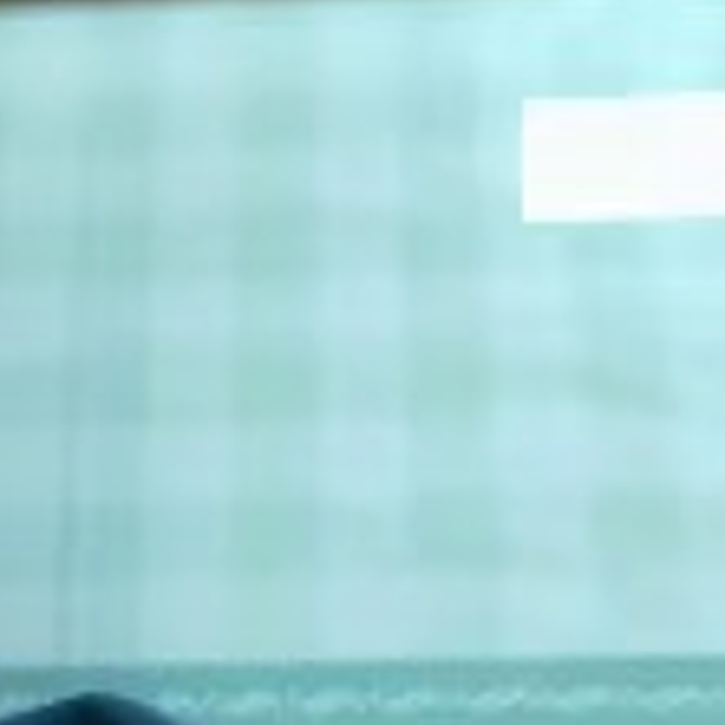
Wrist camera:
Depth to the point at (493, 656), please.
Approx. 64 centimetres
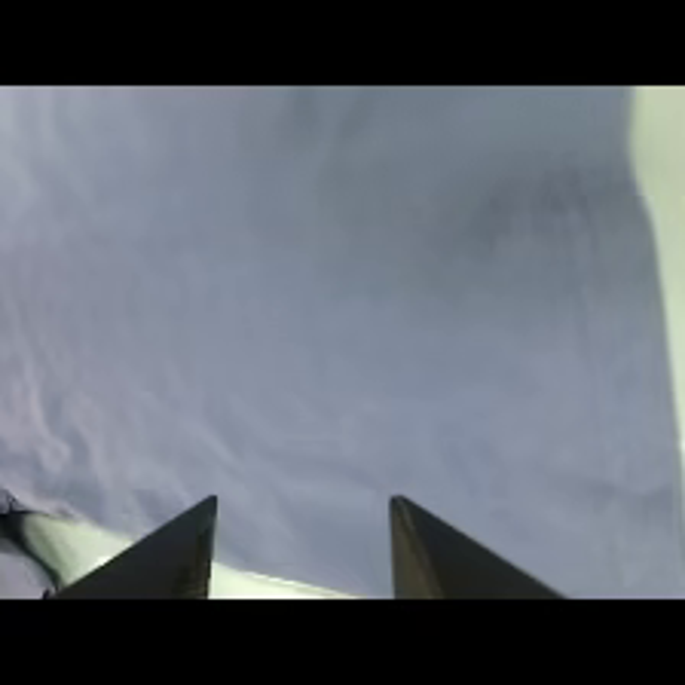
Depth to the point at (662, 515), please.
Approx. 21 centimetres
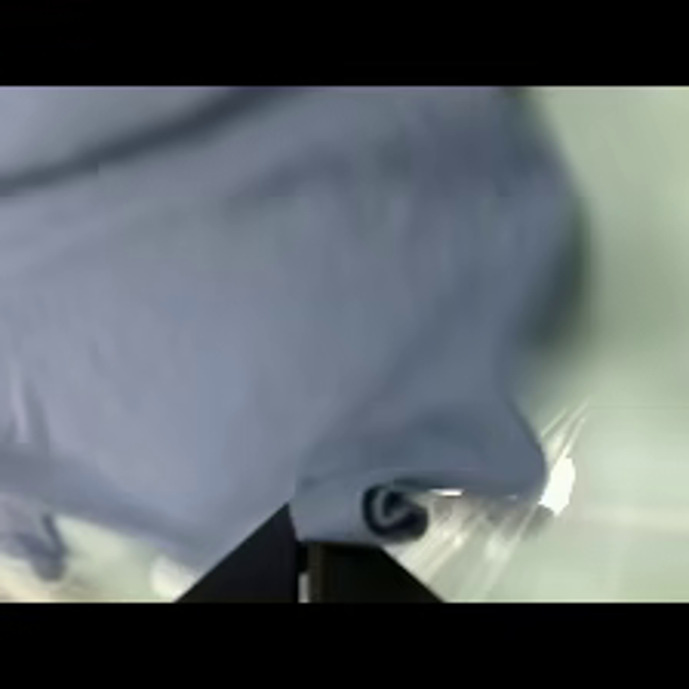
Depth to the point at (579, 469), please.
Approx. 18 centimetres
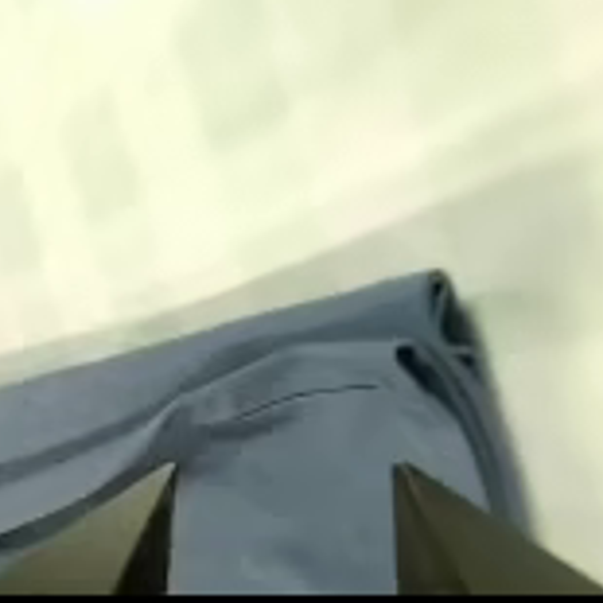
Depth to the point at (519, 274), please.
Approx. 22 centimetres
